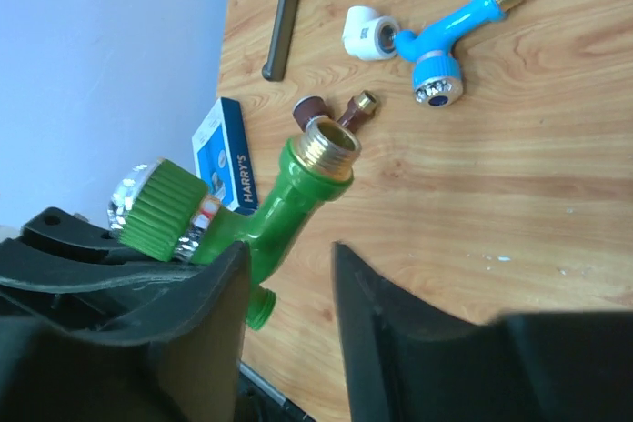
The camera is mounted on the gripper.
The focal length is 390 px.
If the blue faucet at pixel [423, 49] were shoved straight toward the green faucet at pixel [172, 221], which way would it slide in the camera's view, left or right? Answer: Left.
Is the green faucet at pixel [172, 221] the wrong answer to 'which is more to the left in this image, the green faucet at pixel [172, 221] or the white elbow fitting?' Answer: No.
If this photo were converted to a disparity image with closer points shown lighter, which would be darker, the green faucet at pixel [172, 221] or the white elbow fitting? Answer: The white elbow fitting.
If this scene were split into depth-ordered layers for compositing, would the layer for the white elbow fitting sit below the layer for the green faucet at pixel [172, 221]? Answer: Yes.
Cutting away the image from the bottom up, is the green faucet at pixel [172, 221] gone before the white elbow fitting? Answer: Yes.
